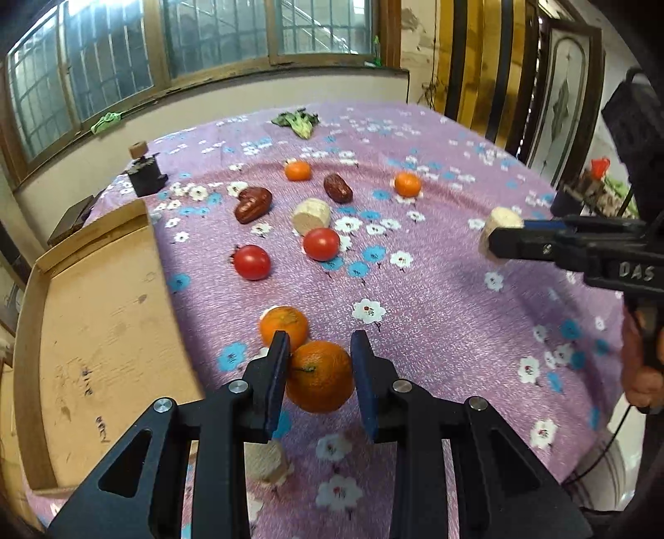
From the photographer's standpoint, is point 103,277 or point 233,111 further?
point 233,111

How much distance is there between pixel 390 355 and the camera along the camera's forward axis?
16.9 cm

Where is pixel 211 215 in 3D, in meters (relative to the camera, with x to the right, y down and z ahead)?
(-0.132, -0.070, 0.291)

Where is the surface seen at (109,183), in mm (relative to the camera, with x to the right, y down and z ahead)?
(-1264, -535, 1084)

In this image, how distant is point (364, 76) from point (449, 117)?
0.59 m

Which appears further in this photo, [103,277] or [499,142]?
[499,142]

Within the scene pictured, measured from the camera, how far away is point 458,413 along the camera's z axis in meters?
0.07

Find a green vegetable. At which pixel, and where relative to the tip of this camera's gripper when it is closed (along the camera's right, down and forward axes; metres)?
[296, 121], offset (-0.047, -0.356, 0.348)

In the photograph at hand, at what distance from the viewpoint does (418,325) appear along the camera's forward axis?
0.18m

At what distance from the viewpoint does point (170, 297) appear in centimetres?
20.6

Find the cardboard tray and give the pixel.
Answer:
(83, 311)

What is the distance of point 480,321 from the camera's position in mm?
179

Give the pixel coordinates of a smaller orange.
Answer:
(284,325)

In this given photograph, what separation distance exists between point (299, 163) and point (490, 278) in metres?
0.27

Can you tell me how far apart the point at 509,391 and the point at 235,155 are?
0.50 metres

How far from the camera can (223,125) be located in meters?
0.58

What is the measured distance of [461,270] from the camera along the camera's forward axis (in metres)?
0.22

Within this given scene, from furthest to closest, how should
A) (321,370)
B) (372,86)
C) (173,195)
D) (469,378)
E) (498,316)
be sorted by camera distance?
(372,86)
(173,195)
(498,316)
(469,378)
(321,370)

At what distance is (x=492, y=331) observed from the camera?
6.77 inches

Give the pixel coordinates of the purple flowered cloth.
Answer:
(435,311)

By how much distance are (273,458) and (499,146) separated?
1867 mm
